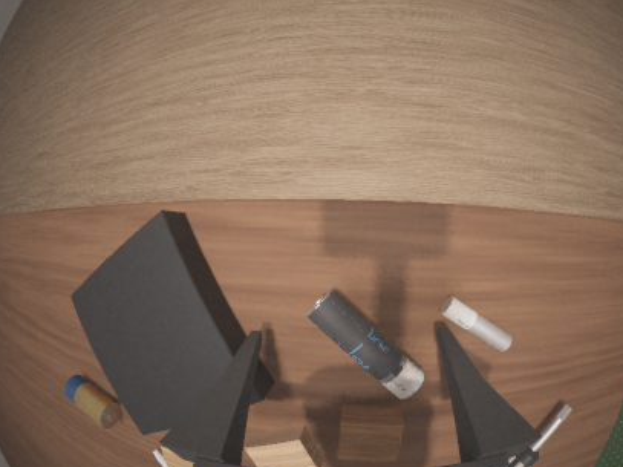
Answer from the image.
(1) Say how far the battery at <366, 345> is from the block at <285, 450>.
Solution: 3.3 in.
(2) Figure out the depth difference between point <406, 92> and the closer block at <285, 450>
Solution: 23.0 in.
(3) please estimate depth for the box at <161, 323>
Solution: 5.4 in.
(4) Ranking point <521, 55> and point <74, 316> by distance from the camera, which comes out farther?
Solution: Point <521, 55>.
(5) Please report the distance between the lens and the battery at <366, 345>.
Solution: 4.8 in.
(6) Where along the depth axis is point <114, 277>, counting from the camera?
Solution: 5.6 in.
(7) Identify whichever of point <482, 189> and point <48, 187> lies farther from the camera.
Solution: Point <48, 187>.
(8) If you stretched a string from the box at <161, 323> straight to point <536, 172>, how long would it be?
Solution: 36.1 in.
